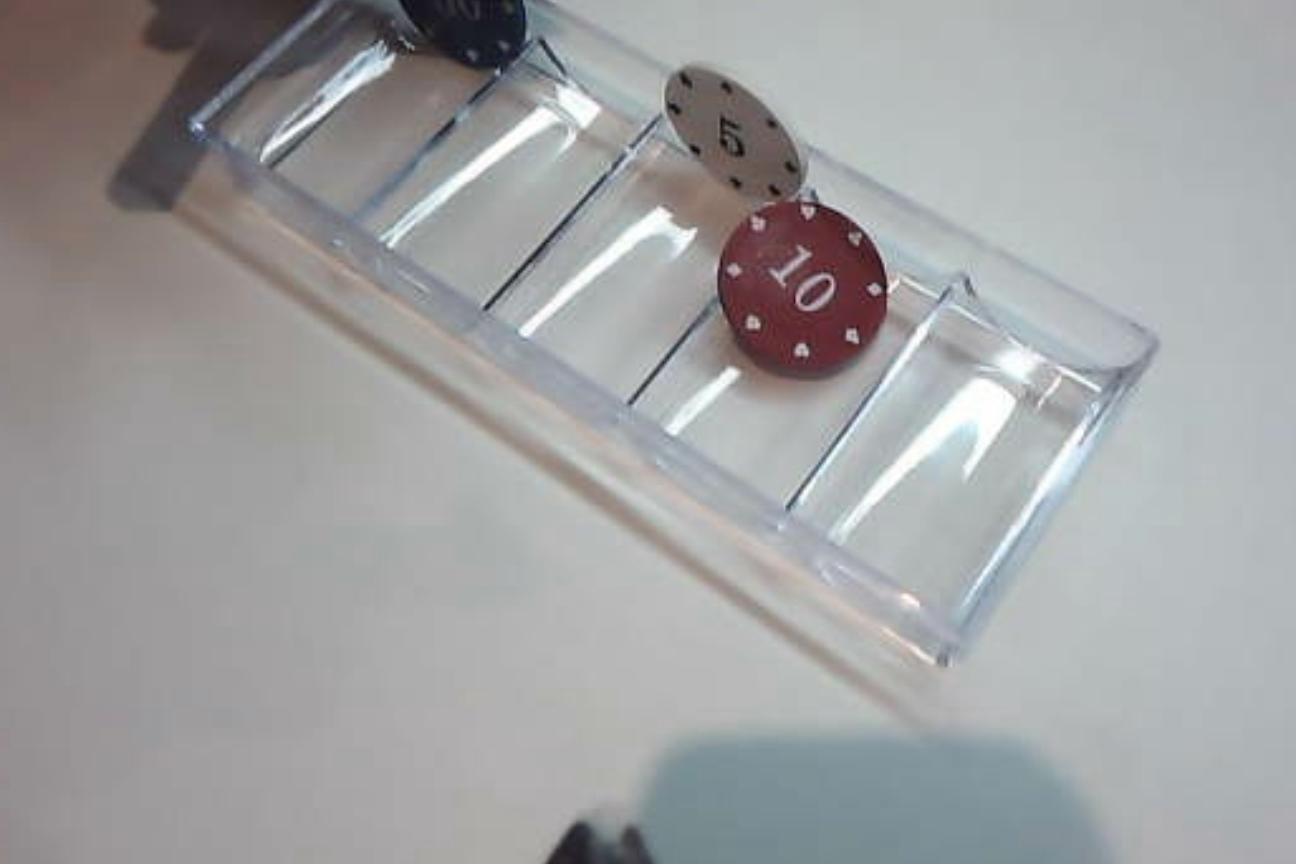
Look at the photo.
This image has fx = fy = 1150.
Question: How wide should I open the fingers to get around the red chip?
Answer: approx. 3.8cm

